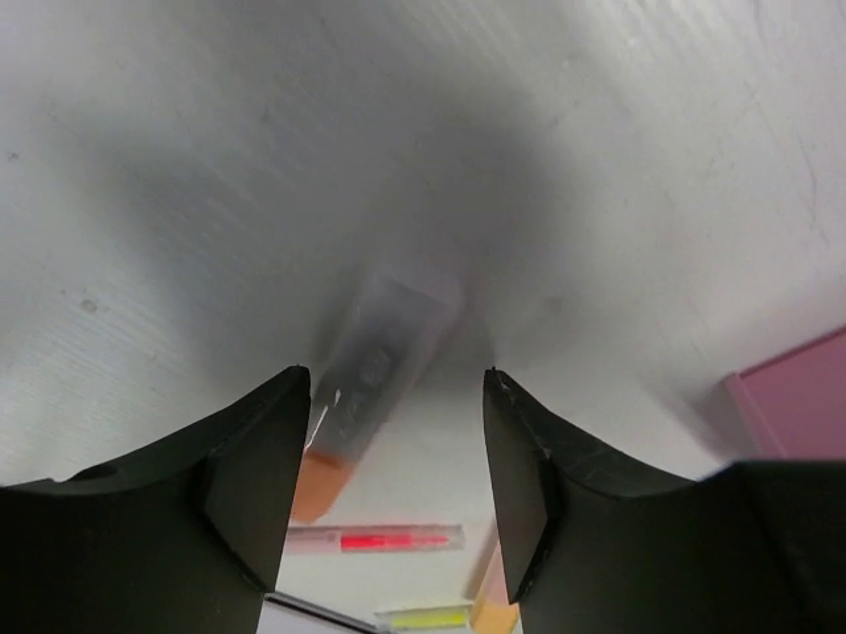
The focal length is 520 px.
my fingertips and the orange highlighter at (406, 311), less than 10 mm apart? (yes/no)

no

